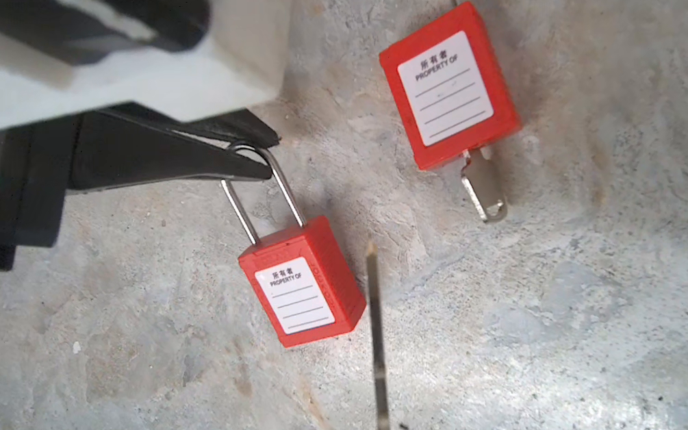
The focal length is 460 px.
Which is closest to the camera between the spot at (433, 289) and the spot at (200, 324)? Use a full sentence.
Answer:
When the spot at (433, 289) and the spot at (200, 324) are compared by distance to the camera, the closer is the spot at (433, 289).
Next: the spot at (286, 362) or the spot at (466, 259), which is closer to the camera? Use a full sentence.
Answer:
In the depth comparison of the spot at (286, 362) and the spot at (466, 259), the closer one is the spot at (466, 259).
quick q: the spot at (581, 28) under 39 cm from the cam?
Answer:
yes
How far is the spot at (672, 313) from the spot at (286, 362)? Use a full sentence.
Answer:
Going straight from the spot at (672, 313) to the spot at (286, 362) covers 17.0 cm.
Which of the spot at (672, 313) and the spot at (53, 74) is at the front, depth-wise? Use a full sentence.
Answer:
Measured from the camera, the closer of the spot at (672, 313) and the spot at (53, 74) is the spot at (53, 74).
